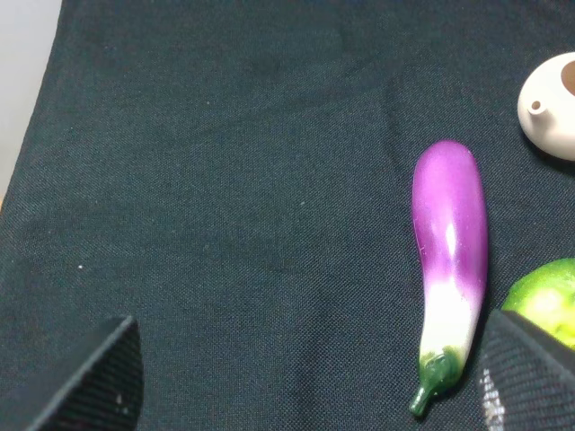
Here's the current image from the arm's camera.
How much distance separates the camera from the teapot located at (x=552, y=108)? A rough figure will do. -> Approximately 40 cm
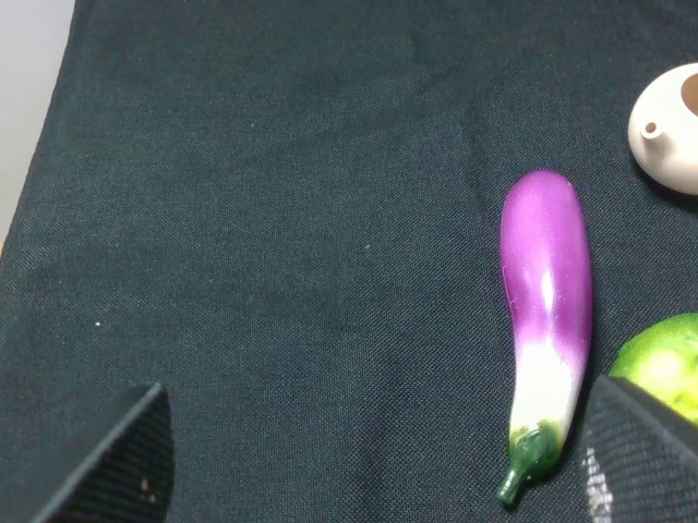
How much distance separates the camera from the purple eggplant located at (x=544, y=294)? A rough figure will do. -> Approximately 36 cm
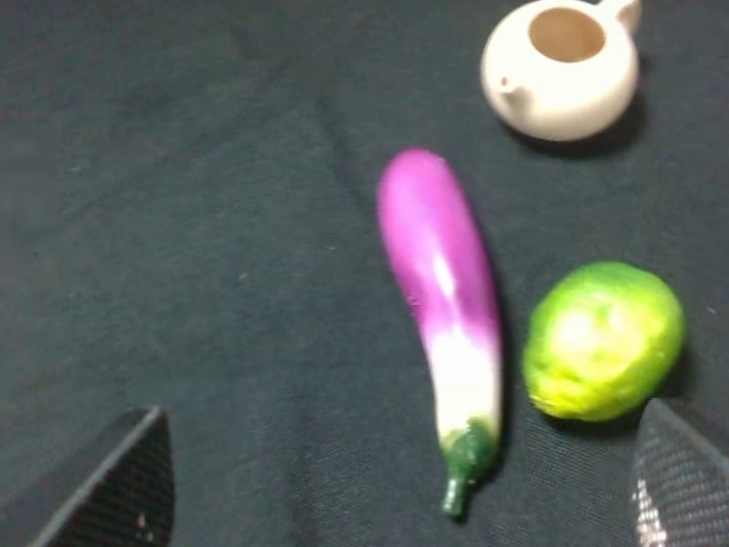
How much distance separates the camera from the green lime located at (x=603, y=337)? A rough figure will do. -> Approximately 33 cm
